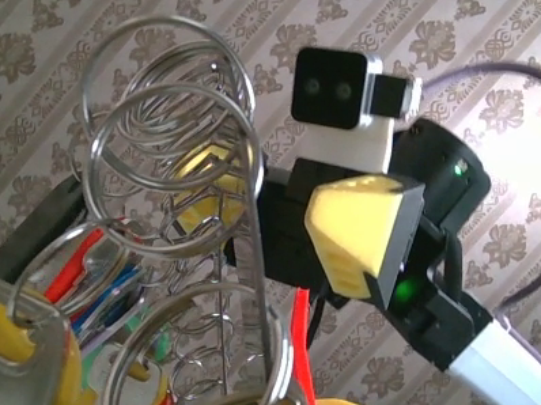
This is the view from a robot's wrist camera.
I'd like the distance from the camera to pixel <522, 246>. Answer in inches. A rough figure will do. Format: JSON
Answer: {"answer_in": 30}
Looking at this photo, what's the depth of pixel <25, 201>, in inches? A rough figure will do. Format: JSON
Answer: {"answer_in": 30}
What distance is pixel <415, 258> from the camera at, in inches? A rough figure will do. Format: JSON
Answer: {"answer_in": 14}
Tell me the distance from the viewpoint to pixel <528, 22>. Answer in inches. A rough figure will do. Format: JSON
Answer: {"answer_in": 29}
